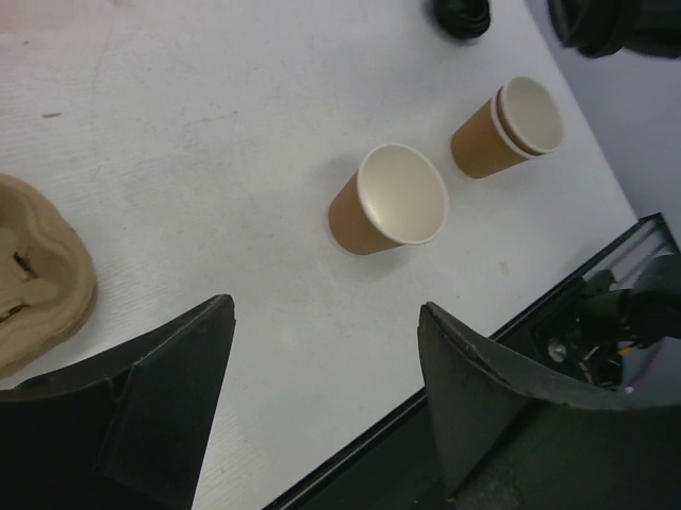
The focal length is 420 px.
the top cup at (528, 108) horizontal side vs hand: right
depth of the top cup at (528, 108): 42.5 cm
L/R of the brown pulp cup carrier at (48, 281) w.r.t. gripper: left
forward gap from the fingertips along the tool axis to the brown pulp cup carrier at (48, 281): 6.6 cm
